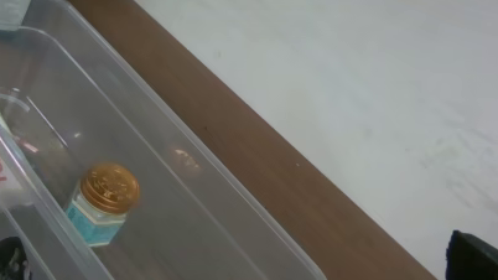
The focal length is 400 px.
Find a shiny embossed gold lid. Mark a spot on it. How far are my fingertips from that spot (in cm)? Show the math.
Where the fingertips would meet: pixel (222, 260), depth ≈ 9.5 cm
Shiny embossed gold lid: pixel (109, 183), depth ≈ 27.7 cm
Ahead = object depth - fingertip depth = 27.7 - 9.5 = 18.2 cm
Right of the fingertips ≈ -7.8 cm
Down from the fingertips ≈ 1.5 cm
Straight-line distance = sqrt(ahead^2 + right^2 + down^2) = sqrt(18.2^2 + (-7.8)^2 + 1.5^2) = 19.9 cm
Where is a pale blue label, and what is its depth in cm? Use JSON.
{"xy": [98, 233], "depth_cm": 28.1}
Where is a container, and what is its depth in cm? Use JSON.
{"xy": [200, 273], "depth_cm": 30.0}
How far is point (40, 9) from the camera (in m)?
0.33
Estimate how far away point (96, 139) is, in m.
0.34
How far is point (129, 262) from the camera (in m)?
0.30
